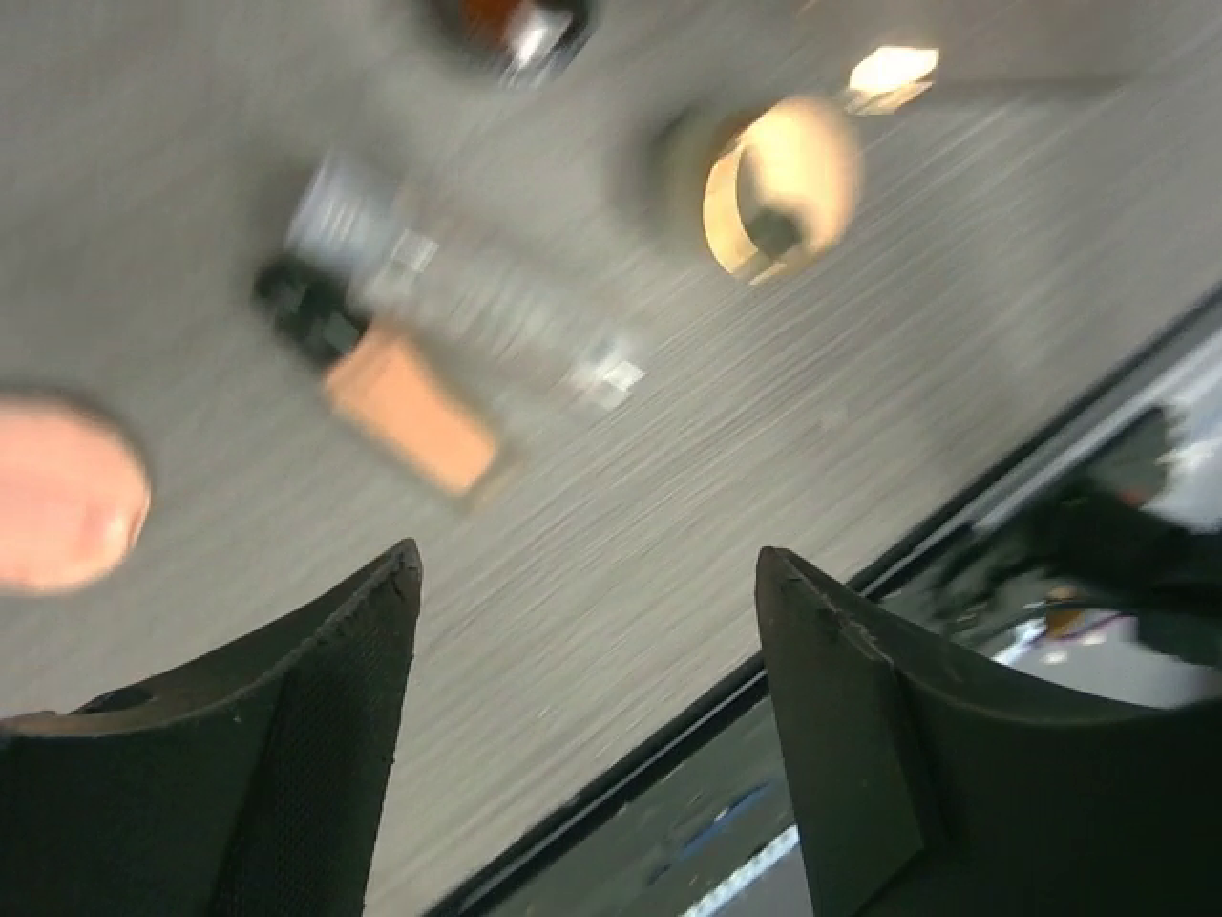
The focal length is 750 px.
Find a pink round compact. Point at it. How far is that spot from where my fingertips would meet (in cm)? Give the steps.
Where the fingertips would meet: pixel (595, 554), depth: about 14.9 cm
Pink round compact: pixel (73, 478), depth: about 22.1 cm
Forward = object depth - fingertip depth = 22.1 - 14.9 = 7.2 cm
Right of the fingertips: about -15.7 cm
Down from the fingertips: about -1.4 cm
Distance = sqrt(forward^2 + right^2 + down^2) = sqrt(7.2^2 + (-15.7)^2 + (-1.4)^2) = 17.3 cm
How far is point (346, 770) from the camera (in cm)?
10.3
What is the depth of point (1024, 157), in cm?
35.4
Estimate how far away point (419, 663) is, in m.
0.309
